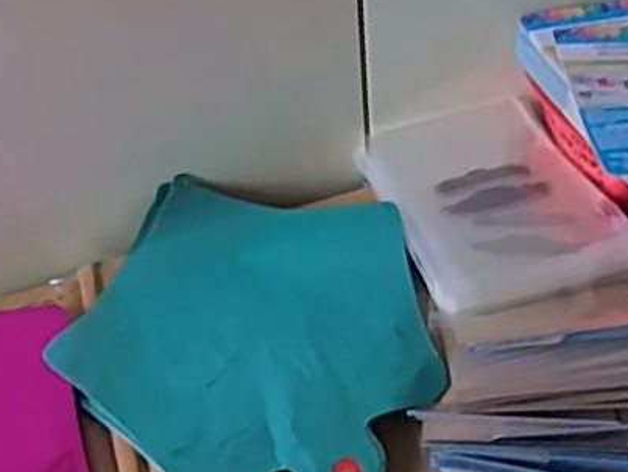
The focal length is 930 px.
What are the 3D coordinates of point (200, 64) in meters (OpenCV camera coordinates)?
(-0.090, -0.136, 0.731)

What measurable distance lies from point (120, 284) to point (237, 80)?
0.199 meters

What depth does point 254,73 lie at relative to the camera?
0.743 meters

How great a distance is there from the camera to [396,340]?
566 millimetres

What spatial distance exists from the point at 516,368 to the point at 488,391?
22 mm

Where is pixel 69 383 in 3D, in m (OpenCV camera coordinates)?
(-0.151, 0.091, 0.580)

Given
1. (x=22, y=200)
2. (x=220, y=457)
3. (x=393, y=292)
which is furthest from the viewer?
(x=22, y=200)

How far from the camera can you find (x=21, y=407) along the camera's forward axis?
22.51 inches

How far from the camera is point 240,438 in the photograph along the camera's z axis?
535mm

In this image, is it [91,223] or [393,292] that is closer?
[393,292]

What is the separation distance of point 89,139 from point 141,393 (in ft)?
0.716

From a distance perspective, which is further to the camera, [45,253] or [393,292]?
[45,253]

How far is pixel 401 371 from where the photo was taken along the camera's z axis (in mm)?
550

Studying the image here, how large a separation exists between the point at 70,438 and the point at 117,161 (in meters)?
0.226

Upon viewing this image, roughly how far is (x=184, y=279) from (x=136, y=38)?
20.6 cm

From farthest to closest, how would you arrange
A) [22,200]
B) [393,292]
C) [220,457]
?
[22,200] → [393,292] → [220,457]

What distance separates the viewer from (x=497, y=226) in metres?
0.627

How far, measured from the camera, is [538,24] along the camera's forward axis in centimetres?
67.2

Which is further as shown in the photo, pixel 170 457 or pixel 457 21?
pixel 457 21

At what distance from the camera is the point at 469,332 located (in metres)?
0.565

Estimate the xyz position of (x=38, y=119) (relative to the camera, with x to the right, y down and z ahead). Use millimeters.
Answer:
(-205, -87, 687)

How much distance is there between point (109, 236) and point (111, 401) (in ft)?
0.520

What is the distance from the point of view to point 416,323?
57.3 cm
